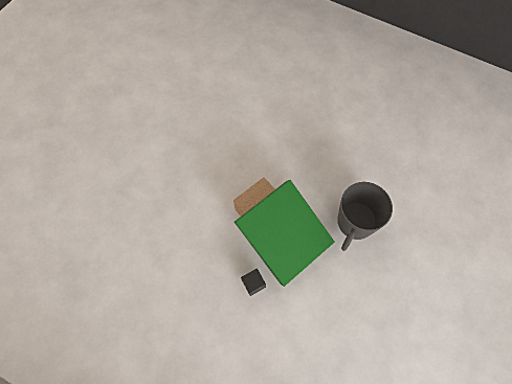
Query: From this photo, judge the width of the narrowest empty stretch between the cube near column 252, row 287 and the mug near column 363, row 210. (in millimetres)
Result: 159
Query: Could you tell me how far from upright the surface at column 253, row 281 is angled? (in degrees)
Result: 89
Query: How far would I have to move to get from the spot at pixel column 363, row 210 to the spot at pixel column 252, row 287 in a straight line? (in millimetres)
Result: 281
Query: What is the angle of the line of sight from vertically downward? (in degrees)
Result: 22
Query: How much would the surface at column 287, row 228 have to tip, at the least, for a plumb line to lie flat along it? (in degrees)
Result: 65
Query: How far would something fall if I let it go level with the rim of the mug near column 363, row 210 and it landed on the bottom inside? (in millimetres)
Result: 86
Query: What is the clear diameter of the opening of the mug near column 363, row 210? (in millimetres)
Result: 95
